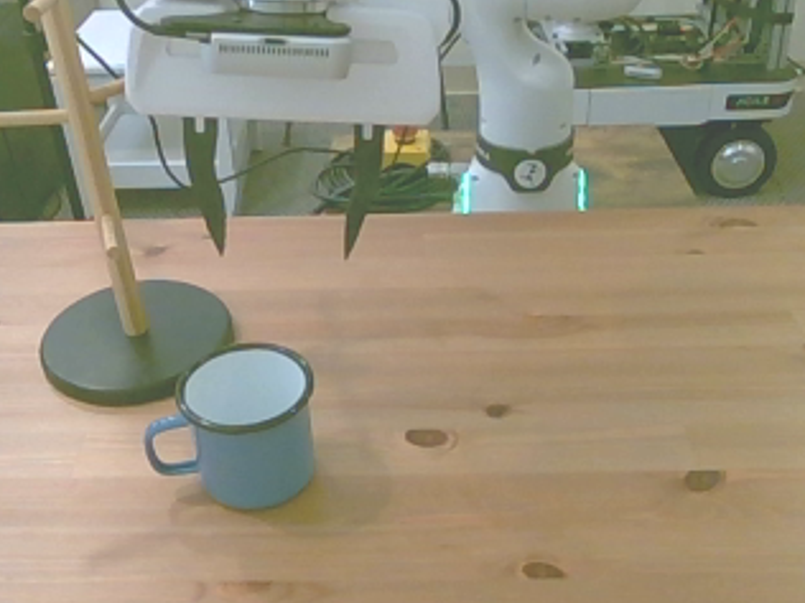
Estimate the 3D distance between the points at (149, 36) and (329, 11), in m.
0.112
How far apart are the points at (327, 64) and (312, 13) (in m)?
0.034
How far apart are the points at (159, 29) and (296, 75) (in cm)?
8.8
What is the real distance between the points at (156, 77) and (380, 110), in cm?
14.2
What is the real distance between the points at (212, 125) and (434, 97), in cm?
14.4
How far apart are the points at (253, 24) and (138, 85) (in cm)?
8.5
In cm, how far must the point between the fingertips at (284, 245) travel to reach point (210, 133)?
9.6
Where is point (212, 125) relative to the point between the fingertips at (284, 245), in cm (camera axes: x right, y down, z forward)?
-4.1, -7.5, -5.0
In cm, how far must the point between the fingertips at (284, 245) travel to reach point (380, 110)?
12.4
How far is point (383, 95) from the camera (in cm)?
62.0
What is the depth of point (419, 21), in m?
0.600
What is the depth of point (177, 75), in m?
0.614
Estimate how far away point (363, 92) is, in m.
0.619
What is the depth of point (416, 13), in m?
0.598
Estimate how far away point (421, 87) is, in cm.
61.7
